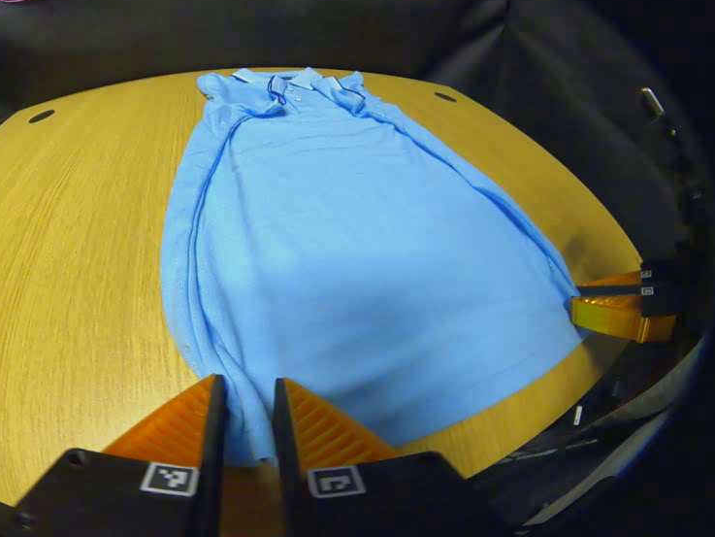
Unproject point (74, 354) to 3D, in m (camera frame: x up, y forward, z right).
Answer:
(-0.056, 0.107, -0.144)

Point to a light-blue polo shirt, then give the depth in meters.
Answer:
(352,267), 0.195 meters

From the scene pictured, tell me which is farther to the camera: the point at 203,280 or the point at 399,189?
the point at 399,189

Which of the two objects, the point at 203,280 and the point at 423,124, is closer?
the point at 203,280

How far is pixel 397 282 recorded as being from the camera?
197 mm

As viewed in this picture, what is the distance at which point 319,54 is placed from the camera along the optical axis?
0.515 m

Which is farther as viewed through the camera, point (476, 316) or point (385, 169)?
point (385, 169)

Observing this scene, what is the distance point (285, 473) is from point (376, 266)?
14.9 centimetres

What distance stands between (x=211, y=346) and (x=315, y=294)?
67 millimetres

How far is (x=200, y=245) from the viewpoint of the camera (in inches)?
6.83

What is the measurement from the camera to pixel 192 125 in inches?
10.96

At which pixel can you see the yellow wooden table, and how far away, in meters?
(22, 278), 0.115 meters

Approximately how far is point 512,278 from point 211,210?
0.239 metres

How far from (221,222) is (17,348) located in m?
0.168

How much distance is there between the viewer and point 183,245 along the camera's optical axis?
16.7 cm

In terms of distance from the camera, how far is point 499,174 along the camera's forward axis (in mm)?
361

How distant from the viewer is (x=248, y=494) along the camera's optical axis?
99 mm

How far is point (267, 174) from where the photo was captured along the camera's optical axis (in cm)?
23.7

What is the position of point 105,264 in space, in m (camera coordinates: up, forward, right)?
(0.002, 0.147, -0.156)
